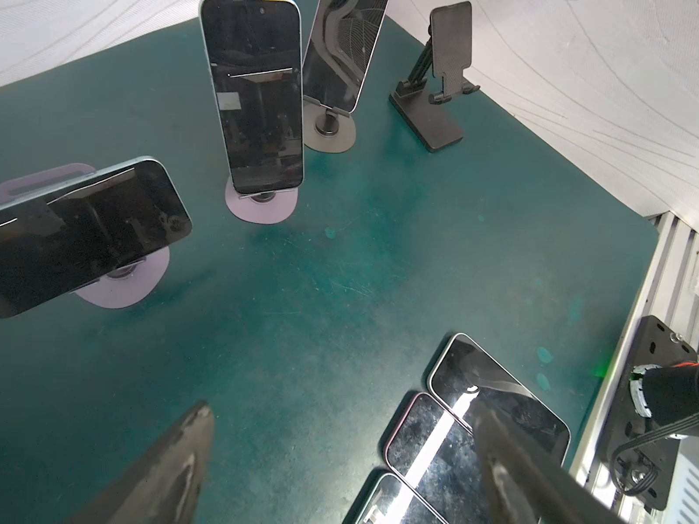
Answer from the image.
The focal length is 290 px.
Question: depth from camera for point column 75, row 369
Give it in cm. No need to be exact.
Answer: 25 centimeters

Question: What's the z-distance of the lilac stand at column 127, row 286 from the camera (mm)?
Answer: 280 millimeters

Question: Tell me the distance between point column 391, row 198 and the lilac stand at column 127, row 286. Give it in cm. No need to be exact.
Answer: 31 centimeters

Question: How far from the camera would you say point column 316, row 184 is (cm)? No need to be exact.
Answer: 37 centimeters

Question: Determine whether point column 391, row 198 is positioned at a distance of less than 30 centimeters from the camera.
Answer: No

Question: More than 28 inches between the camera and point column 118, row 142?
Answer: No

